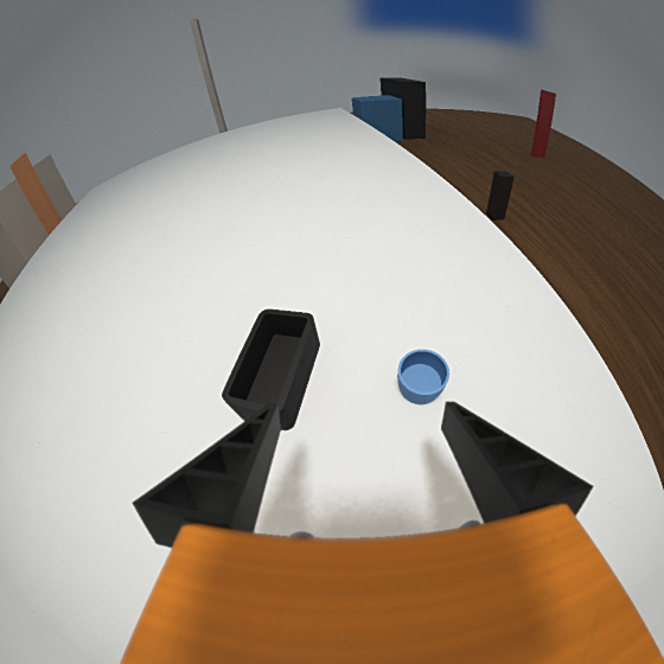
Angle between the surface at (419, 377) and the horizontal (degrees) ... 0
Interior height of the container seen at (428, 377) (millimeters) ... 14
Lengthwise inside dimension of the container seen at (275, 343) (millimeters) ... 68
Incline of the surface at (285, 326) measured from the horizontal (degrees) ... 90
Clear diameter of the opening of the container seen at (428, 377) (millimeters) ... 30
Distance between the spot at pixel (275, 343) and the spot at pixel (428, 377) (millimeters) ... 115
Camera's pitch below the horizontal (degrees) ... 51
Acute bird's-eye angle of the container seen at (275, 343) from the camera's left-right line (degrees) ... 76
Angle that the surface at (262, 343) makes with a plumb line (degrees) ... 1
